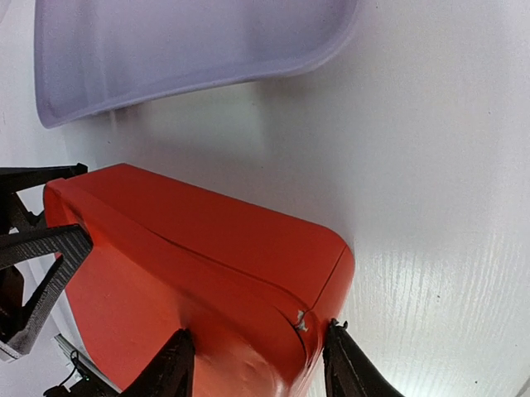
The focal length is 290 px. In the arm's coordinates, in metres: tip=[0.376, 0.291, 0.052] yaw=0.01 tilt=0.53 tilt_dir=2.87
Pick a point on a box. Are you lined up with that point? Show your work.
Box: pixel (207, 265)
Where the gripper would land: (257, 343)
Error right in the image ≈ -0.019 m
Error up in the image ≈ 0.029 m
Image right, in the arm's axes = (cos(yaw), sin(yaw)) = (cos(0.01), sin(0.01)) = (1.000, 0.010)
Image up, in the arm's axes = (-sin(yaw), cos(yaw)) = (-0.010, 1.000)
Move = error right × image right + error up × image up = -0.019 × (1.000, 0.010) + 0.029 × (-0.010, 1.000) = (-0.019, 0.029) m
Goal = tip + move = (0.376, 0.291) + (-0.019, 0.029) = (0.357, 0.320) m
Distance to move = √((-0.019)² + 0.029²) = 0.035 m
Lined up (within 0.02 m)? 0.035 ≥ 0.02, so no
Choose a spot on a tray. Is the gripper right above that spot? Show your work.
Tray: pixel (182, 50)
Where the gripper would land: (257, 343)
Error right in the image ≈ -0.073 m
Error up in the image ≈ 0.113 m
Image right, in the arm's axes = (cos(yaw), sin(yaw)) = (cos(0.01), sin(0.01)) = (1.000, 0.010)
Image up, in the arm's axes = (-sin(yaw), cos(yaw)) = (-0.010, 1.000)
Move = error right × image right + error up × image up = -0.073 × (1.000, 0.010) + 0.113 × (-0.010, 1.000) = (-0.074, 0.112) m
Goal = tip + move = (0.376, 0.291) + (-0.074, 0.112) = (0.302, 0.403) m
Distance to move = √((-0.074)² + 0.112²) = 0.134 m
Lined up (within 0.02 m)? 0.134 ≥ 0.02, so no
